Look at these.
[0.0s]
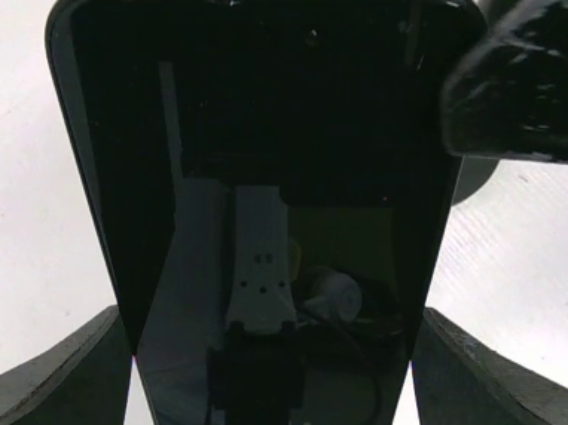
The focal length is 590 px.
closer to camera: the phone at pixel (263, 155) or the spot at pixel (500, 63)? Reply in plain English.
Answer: The nearer one is the spot at pixel (500, 63).
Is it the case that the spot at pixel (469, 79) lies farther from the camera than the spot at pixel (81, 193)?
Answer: nope
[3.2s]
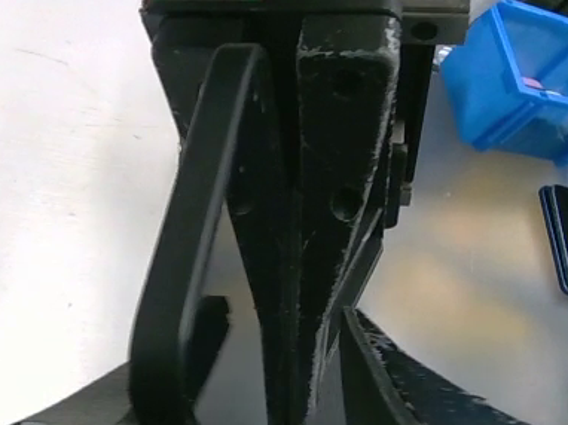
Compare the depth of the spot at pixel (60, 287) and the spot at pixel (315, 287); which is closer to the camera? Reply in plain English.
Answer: Pretty sure it's the spot at pixel (315, 287).
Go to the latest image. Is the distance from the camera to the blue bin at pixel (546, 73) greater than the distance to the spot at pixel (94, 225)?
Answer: yep
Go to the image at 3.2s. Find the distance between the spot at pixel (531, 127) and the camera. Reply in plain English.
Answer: The camera is 70.8cm from the spot at pixel (531, 127).
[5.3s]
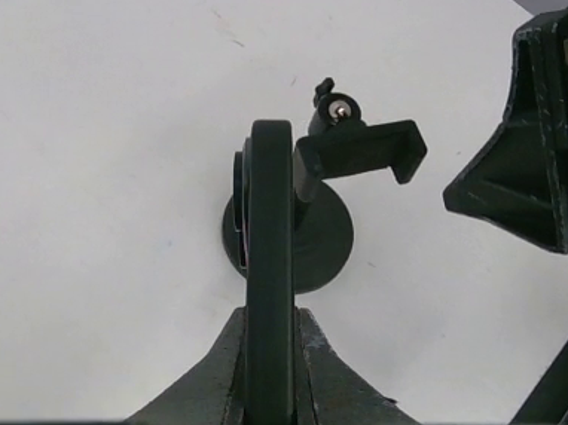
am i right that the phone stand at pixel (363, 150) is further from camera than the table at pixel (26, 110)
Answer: nope
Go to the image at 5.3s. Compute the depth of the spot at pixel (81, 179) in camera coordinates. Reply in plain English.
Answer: I'd say 49.4cm.
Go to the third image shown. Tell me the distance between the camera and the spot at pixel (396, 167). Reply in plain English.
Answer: Roughly 34.8cm.
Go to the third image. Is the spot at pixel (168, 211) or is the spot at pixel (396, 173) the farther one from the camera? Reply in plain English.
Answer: The spot at pixel (168, 211), it's more distant.
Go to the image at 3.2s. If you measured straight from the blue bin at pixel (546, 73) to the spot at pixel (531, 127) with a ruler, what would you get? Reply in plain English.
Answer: About 16.6cm.
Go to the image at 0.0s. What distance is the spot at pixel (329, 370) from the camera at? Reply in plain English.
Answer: That's 14.7cm.
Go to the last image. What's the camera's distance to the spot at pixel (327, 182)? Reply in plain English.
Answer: Around 53.2cm.
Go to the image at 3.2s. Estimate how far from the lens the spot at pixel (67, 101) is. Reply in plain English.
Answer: Approximately 53.4cm.
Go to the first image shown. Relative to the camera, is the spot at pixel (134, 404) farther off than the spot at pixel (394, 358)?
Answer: yep
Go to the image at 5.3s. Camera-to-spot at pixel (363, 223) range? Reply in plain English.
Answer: Its depth is about 51.7cm.
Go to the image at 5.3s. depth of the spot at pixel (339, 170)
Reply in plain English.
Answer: It's about 33.9cm away.
